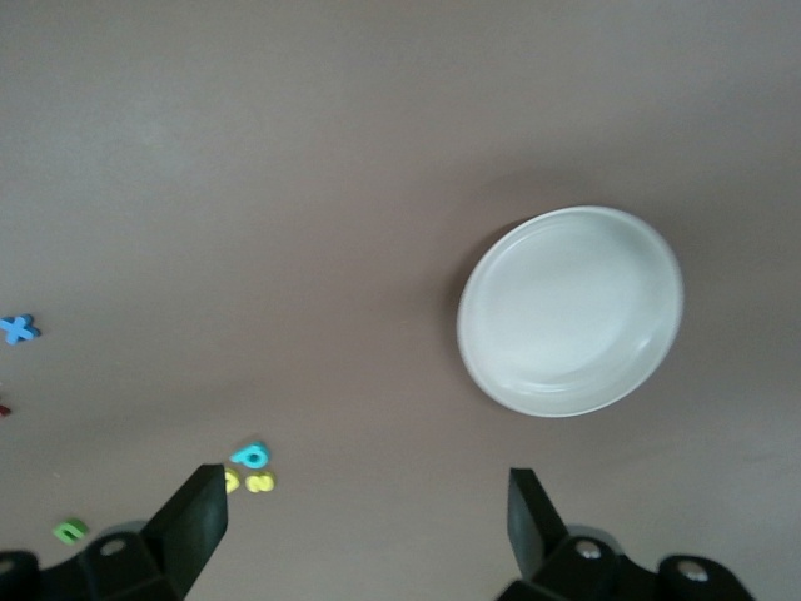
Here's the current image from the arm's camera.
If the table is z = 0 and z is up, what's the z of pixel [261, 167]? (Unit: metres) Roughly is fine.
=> About 0.00m.
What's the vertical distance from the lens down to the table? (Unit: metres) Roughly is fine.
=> About 0.41m.
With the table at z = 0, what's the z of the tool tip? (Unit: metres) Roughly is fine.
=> About 0.28m.
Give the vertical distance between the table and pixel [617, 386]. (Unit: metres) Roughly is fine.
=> About 0.02m.
